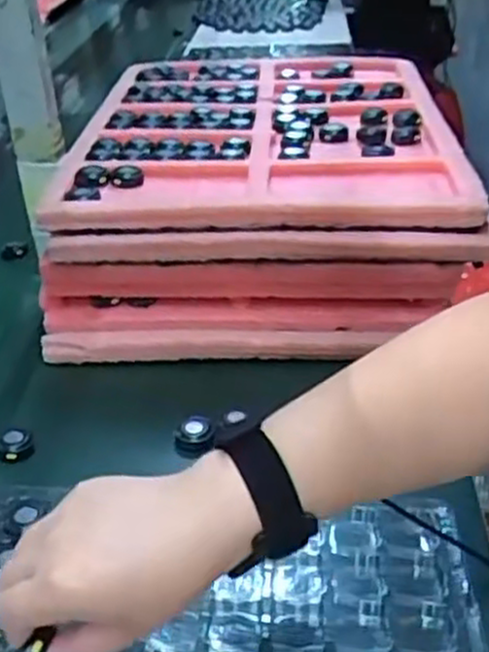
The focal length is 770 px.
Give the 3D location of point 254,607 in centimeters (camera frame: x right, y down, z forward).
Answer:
(0.6, 17.3, 46.4)

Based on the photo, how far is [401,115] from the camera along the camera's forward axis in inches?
33.14

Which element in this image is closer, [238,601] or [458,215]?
[238,601]

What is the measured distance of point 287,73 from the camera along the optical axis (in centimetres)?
104.3

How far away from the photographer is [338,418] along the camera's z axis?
39.1cm

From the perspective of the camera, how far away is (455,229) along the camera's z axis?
648mm

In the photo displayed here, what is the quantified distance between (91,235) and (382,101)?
1.348 ft

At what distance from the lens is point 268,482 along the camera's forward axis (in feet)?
1.25

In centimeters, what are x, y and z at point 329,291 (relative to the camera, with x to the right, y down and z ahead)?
(7.4, -3.1, 67.7)

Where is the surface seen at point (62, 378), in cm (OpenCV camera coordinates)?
(-16.3, 4.7, 68.9)

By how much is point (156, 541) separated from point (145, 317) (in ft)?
1.15

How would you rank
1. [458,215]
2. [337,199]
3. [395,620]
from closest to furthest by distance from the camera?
1. [395,620]
2. [458,215]
3. [337,199]

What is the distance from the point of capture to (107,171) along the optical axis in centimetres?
73.6

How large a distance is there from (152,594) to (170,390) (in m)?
0.34

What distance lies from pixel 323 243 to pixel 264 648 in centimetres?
33.1

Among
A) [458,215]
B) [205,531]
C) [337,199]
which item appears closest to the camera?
[205,531]

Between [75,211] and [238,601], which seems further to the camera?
[75,211]

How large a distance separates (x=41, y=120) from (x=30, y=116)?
11 millimetres

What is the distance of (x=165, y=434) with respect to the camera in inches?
26.06

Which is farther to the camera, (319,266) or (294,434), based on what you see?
(319,266)

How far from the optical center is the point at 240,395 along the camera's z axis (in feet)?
2.28

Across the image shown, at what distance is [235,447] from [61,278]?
35.3 centimetres

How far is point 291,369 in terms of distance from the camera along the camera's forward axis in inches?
27.36
